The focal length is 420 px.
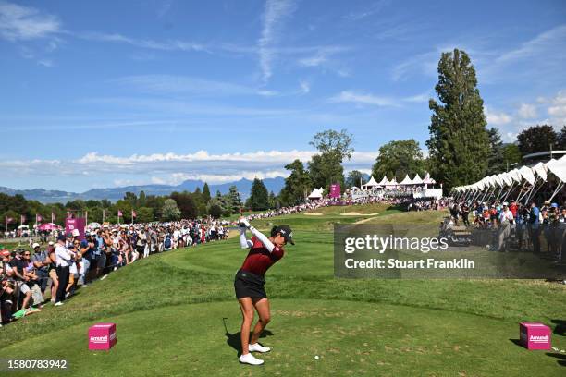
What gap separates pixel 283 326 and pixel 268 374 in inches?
124

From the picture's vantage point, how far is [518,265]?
670 inches

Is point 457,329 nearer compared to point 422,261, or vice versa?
point 457,329

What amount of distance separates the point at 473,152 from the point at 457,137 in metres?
3.52

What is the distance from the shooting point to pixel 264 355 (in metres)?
8.40

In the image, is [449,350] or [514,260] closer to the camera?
[449,350]

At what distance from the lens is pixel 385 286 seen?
49.9ft

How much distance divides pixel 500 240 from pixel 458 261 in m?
3.67

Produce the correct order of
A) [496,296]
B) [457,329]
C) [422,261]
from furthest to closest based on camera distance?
1. [422,261]
2. [496,296]
3. [457,329]

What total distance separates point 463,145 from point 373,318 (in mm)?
61073

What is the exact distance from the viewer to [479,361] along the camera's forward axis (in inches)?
319

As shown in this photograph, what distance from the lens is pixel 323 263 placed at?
19297 mm

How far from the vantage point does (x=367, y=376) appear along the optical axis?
7.30 metres

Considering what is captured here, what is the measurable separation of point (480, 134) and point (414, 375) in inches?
2624

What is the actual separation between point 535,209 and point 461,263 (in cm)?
806

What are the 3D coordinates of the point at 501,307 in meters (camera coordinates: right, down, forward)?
(6.61, 3.59, 12.60)

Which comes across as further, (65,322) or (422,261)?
(422,261)

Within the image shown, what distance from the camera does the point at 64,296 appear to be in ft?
52.3

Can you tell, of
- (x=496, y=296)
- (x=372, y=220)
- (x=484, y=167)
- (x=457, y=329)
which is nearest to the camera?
(x=457, y=329)

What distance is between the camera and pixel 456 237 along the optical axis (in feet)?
57.0

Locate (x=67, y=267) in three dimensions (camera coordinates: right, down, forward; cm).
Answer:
(-798, 294, 1549)

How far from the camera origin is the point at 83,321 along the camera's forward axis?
1216 cm

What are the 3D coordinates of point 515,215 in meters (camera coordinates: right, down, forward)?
(15.40, 1.81, 27.62)
